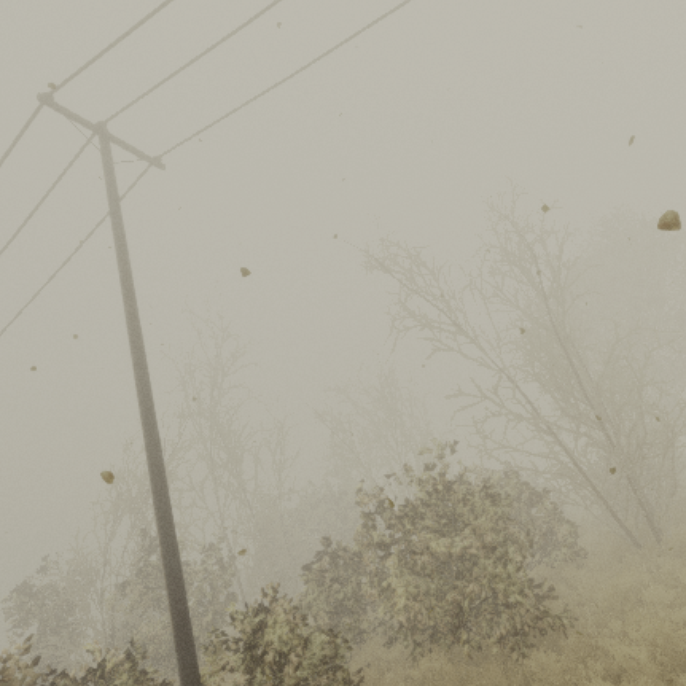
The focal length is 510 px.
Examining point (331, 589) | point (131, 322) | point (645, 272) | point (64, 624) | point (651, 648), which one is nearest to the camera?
point (651, 648)

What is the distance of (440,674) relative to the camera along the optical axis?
8484 mm

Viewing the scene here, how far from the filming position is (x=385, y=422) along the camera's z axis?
25.6 meters

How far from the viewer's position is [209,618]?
14.5 metres

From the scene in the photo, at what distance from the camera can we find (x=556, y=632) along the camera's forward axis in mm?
8631

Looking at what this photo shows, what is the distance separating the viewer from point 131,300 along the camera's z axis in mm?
9486

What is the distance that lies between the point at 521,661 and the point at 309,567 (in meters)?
6.12

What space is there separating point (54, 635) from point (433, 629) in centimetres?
1518

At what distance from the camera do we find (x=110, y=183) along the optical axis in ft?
34.2

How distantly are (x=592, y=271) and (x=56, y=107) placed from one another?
2836cm

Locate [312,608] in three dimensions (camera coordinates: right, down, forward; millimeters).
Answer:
(-679, 5934, 11495)

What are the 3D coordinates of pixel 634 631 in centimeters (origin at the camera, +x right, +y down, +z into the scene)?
(409, 405, 720)

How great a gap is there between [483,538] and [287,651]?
4.50m

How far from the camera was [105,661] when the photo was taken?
7927 mm

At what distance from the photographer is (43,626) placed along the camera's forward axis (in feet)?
58.6

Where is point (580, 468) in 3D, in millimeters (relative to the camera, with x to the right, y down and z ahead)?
(6231, 3299, 13405)

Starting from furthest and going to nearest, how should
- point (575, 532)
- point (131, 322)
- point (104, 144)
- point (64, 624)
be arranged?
point (64, 624) → point (575, 532) → point (104, 144) → point (131, 322)

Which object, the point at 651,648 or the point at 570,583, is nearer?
the point at 651,648

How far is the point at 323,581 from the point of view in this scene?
478 inches

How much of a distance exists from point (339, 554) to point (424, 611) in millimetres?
3323

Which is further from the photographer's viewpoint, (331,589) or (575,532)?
(575,532)

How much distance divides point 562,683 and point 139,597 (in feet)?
41.5

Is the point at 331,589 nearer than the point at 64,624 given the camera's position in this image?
Yes
